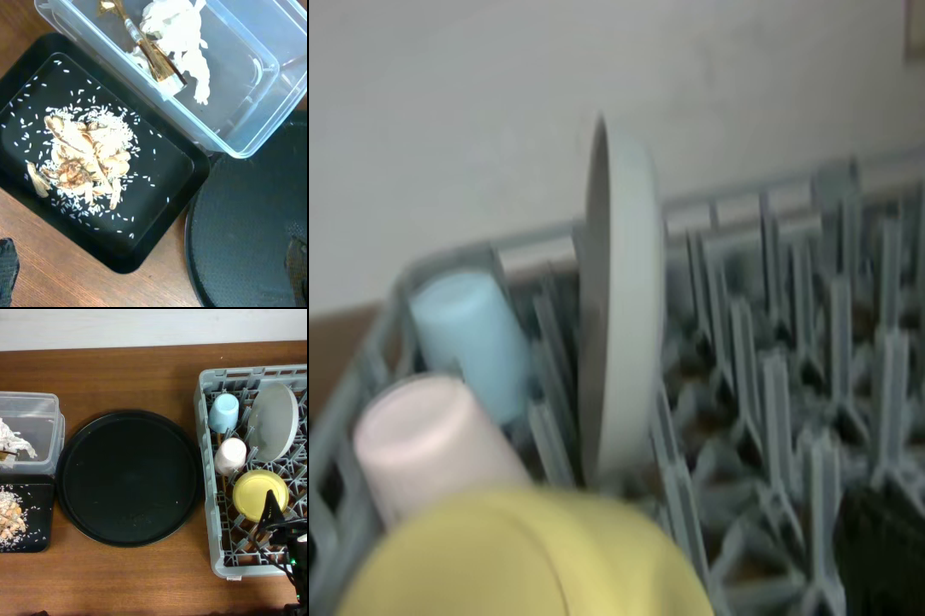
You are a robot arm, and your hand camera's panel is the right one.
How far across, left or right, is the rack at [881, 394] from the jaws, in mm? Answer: Right 147mm.
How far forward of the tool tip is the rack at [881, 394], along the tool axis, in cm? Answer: Around 14.9cm.
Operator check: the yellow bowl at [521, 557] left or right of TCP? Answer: Left.
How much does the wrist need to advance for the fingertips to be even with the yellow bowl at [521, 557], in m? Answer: Around 0.033m.
